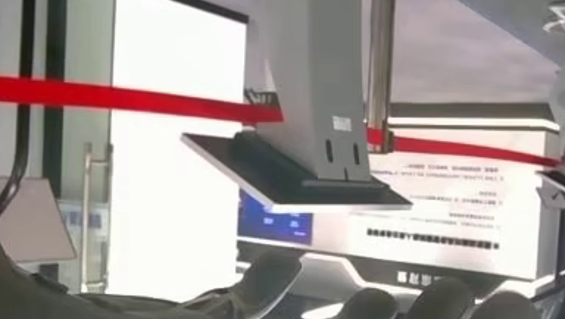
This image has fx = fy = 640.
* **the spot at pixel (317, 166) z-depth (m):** 1.31
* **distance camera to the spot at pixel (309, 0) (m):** 1.31
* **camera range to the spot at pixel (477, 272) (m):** 7.45
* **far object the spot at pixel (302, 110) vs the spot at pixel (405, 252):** spot at pixel (405, 252)
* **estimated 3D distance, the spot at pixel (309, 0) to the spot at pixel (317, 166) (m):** 0.34
